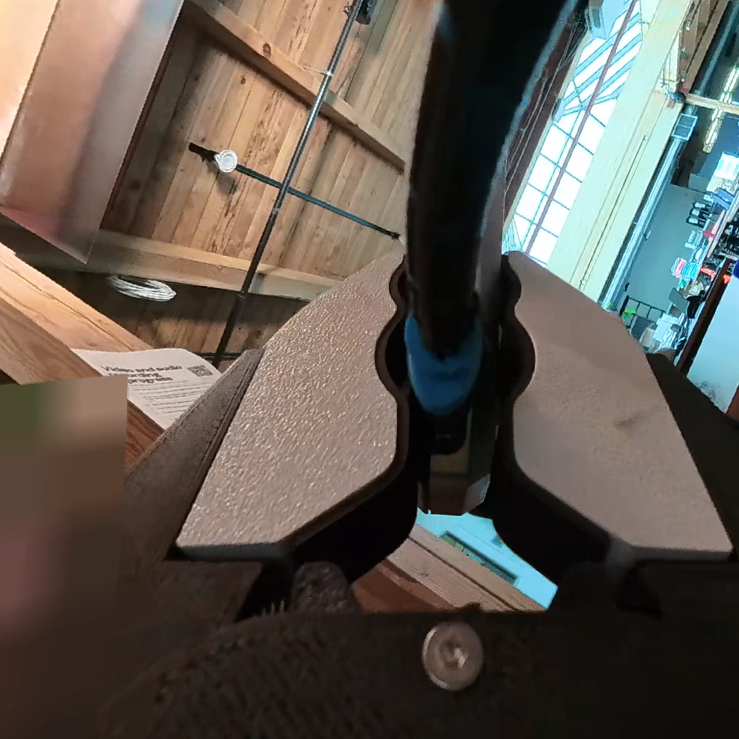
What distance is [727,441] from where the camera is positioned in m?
0.071

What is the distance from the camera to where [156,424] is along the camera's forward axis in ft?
3.547

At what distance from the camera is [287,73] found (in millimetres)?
2757

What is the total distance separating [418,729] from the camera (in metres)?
0.050

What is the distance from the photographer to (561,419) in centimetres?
7.8

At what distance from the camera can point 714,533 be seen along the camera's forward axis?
0.204 ft

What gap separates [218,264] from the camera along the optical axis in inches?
122.04

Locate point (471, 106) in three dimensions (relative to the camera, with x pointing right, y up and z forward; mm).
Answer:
(11, 28, 49)

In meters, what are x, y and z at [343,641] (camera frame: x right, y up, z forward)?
(-0.001, -0.026, 0.057)

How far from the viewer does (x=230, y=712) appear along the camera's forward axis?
0.054m

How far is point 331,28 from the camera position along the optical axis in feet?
10.271
